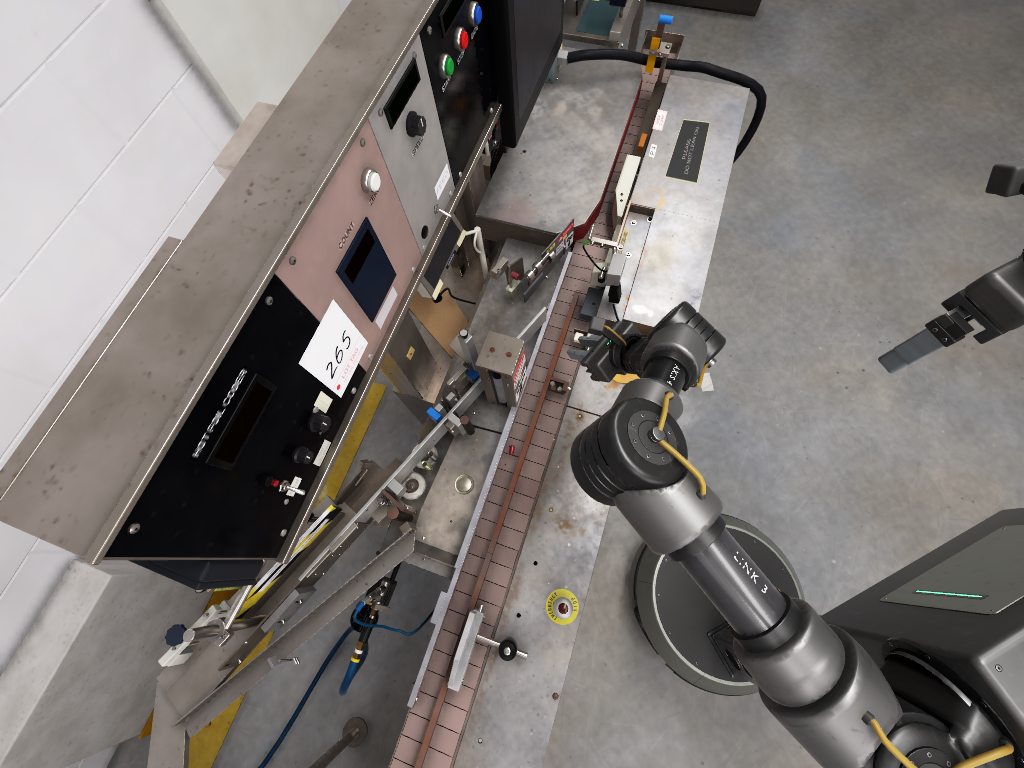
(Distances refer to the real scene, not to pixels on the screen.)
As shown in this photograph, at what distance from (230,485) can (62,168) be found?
1.056 metres

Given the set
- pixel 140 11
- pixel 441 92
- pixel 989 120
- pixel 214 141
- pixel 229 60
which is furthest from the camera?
pixel 989 120

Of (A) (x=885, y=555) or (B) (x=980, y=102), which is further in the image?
(B) (x=980, y=102)

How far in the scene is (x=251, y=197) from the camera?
49.5cm

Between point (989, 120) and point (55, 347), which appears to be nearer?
point (55, 347)

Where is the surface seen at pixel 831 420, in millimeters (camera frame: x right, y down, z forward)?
(1347, 154, 1930)

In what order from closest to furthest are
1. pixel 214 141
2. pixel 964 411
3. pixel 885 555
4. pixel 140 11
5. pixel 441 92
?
1. pixel 441 92
2. pixel 140 11
3. pixel 214 141
4. pixel 885 555
5. pixel 964 411

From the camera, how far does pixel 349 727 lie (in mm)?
1633

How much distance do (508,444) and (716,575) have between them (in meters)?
0.633

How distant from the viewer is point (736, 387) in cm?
200.6

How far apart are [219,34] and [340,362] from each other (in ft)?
3.953

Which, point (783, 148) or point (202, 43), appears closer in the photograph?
point (202, 43)

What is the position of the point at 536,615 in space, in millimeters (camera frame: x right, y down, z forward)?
(50, 468, 926)

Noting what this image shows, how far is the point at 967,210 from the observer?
2.260 metres

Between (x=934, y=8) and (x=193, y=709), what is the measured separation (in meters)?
4.704

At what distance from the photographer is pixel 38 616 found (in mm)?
1247

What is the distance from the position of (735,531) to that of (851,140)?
228.3 centimetres

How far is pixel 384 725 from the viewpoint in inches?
64.40

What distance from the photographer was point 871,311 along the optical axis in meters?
2.097

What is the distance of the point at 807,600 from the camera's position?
66.85 inches

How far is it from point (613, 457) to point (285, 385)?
38.1 centimetres

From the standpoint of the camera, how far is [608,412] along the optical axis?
48.9 cm

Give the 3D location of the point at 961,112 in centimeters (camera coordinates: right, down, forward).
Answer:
(243.8, -147.3, 248.3)
